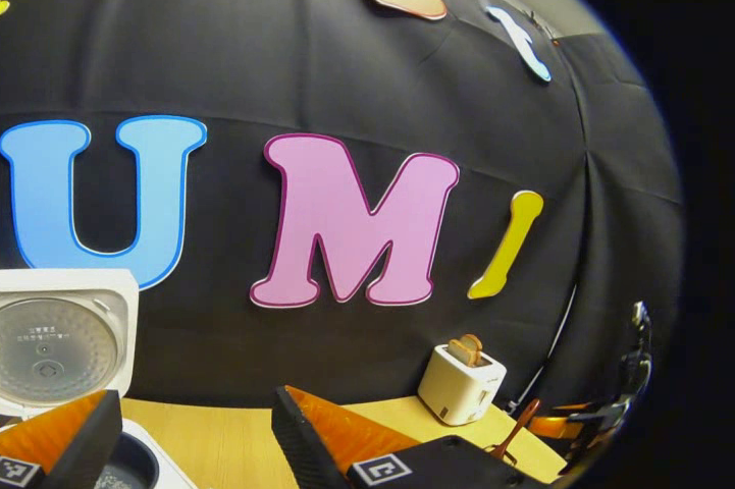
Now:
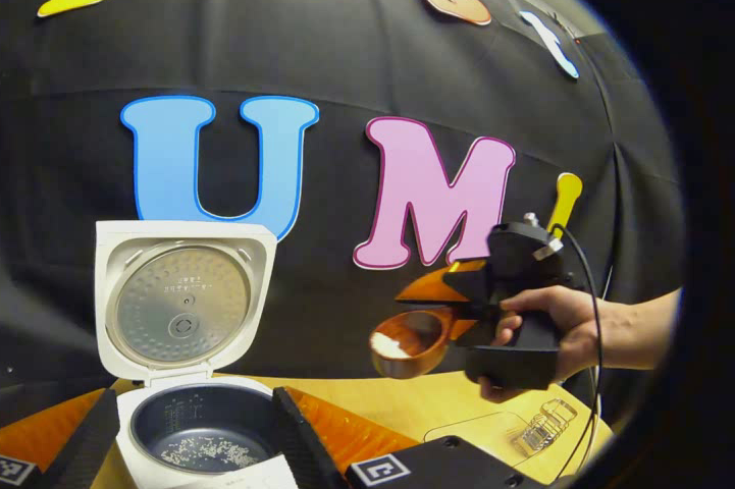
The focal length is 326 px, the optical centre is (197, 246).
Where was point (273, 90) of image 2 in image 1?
[158, 108]
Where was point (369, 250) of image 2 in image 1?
[269, 287]
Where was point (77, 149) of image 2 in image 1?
out of view
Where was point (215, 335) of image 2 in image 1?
[85, 379]
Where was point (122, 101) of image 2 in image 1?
[1, 128]
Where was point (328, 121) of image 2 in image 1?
[220, 142]
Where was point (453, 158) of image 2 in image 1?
[376, 180]
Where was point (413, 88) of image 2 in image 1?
[331, 98]
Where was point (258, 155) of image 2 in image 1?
[135, 185]
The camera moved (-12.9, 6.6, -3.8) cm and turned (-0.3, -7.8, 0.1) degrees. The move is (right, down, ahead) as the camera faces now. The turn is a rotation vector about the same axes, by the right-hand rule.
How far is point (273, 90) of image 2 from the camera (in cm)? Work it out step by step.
In image 1: (158, 108)
Lens distortion: too large to triangulate
Depth by eye ≈ 48.7 cm
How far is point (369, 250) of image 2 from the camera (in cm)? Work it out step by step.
In image 1: (269, 287)
Lens distortion: too large to triangulate
Depth by eye ≈ 54.3 cm
